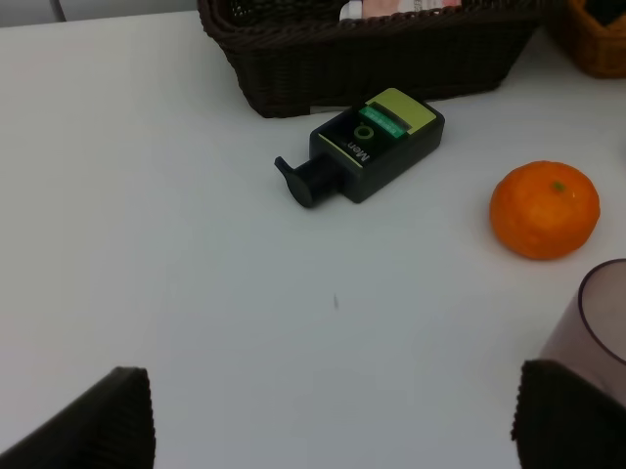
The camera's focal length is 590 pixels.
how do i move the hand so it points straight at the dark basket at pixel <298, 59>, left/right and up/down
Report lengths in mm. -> 16 mm to the left; 21 mm up
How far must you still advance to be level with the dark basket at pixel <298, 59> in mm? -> 389 mm
